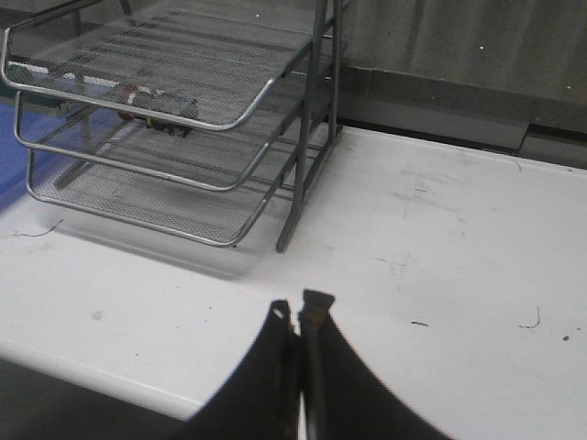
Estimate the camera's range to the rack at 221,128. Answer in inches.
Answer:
14.1 in.
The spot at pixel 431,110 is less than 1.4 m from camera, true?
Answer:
Yes.
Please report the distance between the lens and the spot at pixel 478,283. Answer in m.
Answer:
0.456 m.
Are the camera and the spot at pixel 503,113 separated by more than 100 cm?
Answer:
No.
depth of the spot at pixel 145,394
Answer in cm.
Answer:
35.0 cm.
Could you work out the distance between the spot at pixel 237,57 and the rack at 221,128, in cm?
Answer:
15.1 cm.
